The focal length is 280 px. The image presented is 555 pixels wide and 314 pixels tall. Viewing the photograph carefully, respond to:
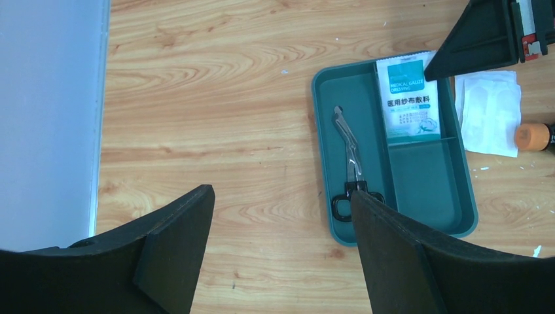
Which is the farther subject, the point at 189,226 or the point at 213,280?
the point at 213,280

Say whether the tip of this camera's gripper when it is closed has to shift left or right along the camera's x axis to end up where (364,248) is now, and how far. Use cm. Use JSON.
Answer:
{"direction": "right", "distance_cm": 3.6}

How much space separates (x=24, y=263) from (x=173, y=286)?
62 millimetres

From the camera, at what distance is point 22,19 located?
0.373m

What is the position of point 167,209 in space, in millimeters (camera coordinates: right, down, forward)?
(-44, 19, 108)

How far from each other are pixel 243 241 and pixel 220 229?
35 millimetres

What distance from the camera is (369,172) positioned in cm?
34.7

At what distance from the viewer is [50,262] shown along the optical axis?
0.046 metres

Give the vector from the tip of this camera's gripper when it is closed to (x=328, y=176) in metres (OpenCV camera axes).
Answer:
(0.058, 0.003, 0.206)

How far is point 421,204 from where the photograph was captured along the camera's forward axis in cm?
33.1

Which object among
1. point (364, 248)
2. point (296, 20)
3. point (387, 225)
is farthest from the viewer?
point (296, 20)

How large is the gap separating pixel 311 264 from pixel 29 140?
40.7cm

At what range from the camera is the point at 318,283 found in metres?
0.341

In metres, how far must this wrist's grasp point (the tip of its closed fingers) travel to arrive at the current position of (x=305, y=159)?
0.218

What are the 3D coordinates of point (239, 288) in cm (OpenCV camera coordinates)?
(-5.4, 16.4, 35.7)

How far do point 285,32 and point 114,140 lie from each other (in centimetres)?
29.9

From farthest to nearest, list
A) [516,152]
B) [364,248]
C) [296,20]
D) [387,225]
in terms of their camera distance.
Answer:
[296,20] > [516,152] > [364,248] > [387,225]

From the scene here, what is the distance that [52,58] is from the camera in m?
0.410

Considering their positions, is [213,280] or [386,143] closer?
[386,143]

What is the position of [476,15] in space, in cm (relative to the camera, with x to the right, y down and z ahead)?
(17.0, -12.6, 24.4)

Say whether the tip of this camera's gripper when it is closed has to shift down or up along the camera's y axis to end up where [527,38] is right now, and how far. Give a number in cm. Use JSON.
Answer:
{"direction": "up", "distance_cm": 11.4}

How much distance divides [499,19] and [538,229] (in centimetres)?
22.9

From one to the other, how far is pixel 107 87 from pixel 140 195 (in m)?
0.183

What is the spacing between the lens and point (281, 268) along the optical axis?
0.351m

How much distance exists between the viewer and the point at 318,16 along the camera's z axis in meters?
0.389

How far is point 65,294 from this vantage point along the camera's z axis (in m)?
0.053

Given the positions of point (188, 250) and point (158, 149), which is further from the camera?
point (158, 149)
